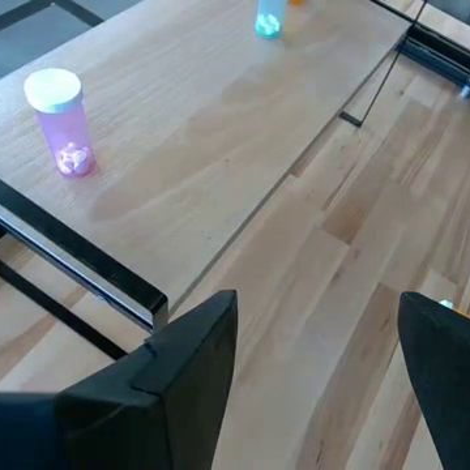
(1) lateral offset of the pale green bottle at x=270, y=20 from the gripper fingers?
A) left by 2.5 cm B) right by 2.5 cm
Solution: A) left by 2.5 cm
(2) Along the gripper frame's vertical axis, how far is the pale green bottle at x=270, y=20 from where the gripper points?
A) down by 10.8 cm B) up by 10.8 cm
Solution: B) up by 10.8 cm
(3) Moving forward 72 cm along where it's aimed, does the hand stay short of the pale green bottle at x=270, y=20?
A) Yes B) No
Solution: B) No
